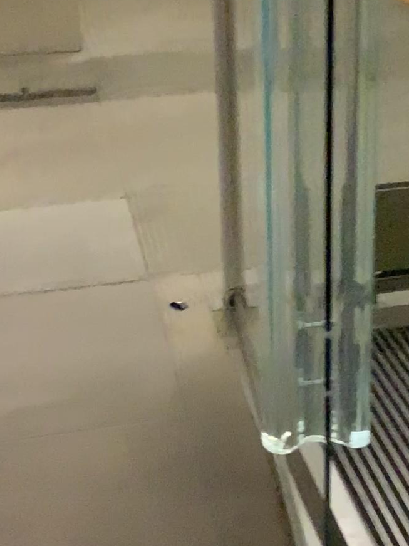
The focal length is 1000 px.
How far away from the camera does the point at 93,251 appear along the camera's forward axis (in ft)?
12.5

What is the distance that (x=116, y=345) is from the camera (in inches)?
123

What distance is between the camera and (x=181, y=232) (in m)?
3.95

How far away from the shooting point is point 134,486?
2462 mm

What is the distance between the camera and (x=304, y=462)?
8.09 feet

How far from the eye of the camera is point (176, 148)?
490 cm

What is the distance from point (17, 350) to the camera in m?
3.12

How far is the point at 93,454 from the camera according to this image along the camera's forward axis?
102 inches

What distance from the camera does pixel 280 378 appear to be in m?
2.03
